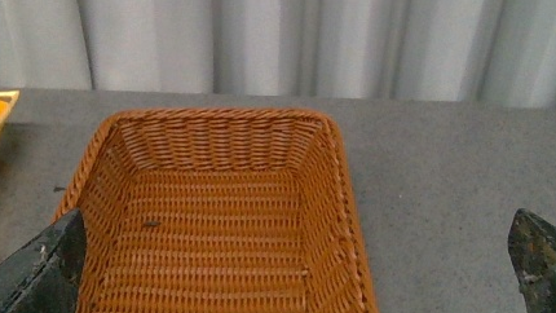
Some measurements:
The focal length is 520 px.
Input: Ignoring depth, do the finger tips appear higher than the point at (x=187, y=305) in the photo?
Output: Yes.
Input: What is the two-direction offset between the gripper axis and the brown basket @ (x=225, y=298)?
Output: It needs 0.024 m to the left and 0.266 m down.
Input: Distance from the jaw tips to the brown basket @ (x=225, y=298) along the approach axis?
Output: It's 0.201 m.
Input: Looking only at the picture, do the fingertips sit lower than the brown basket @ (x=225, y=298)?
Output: No.
